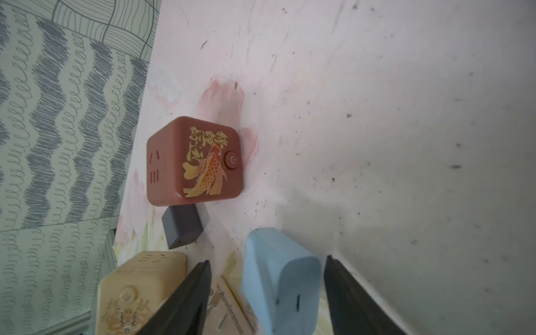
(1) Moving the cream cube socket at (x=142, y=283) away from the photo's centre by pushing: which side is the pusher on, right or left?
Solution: Right
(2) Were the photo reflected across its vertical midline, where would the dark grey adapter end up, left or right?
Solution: Right
